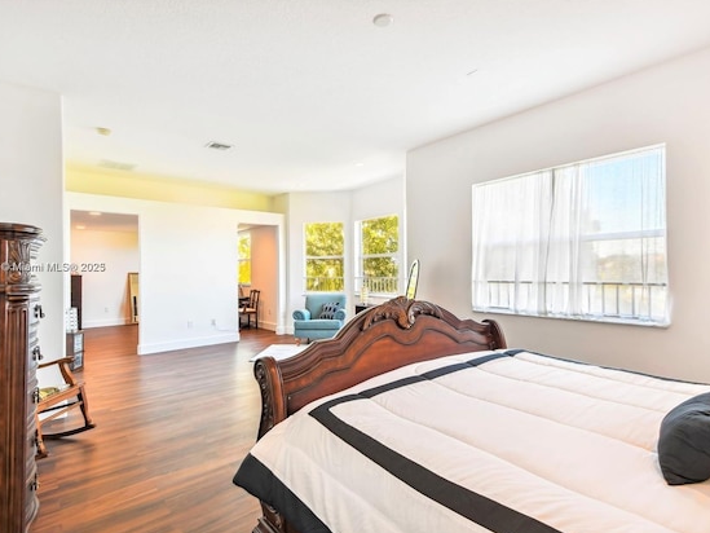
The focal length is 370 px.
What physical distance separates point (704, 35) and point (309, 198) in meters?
6.08

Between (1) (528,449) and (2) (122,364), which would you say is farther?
(2) (122,364)

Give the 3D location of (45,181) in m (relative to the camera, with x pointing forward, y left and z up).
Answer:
(3.17, 2.64, 0.72)

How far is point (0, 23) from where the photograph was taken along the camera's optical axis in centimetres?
227

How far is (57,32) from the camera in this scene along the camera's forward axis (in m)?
2.36

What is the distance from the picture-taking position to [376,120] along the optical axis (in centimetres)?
387

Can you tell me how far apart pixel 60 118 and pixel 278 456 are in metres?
3.55

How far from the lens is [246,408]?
3.48 m

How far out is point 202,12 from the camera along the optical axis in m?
2.18

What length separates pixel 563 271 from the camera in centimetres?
334

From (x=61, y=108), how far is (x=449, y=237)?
157 inches

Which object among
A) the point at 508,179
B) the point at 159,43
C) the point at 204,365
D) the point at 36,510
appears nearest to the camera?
the point at 36,510

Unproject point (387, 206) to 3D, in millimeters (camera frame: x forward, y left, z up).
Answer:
(6570, -571, 1056)

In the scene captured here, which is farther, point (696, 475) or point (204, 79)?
point (204, 79)

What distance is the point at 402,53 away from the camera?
2.64m

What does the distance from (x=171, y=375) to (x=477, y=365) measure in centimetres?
389

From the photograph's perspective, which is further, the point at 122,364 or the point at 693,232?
the point at 122,364

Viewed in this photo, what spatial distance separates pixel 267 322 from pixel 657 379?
7.21 m

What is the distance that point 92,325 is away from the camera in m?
8.58

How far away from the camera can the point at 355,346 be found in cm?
193

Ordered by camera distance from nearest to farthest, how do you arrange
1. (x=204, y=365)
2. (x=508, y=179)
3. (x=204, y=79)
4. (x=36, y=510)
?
(x=36, y=510) < (x=204, y=79) < (x=508, y=179) < (x=204, y=365)

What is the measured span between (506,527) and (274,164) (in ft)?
17.6

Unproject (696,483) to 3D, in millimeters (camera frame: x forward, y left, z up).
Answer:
(988, -903, -573)
